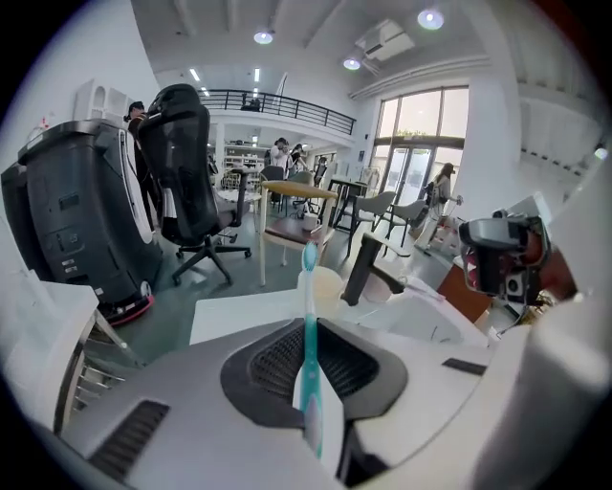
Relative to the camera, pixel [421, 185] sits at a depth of 3.4 m.
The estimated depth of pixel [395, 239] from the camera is 2.4 m.
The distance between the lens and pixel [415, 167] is 3.4 m.
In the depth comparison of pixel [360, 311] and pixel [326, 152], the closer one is pixel [360, 311].
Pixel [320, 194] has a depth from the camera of 0.6 m.
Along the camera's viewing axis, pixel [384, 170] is 4.4 m out.
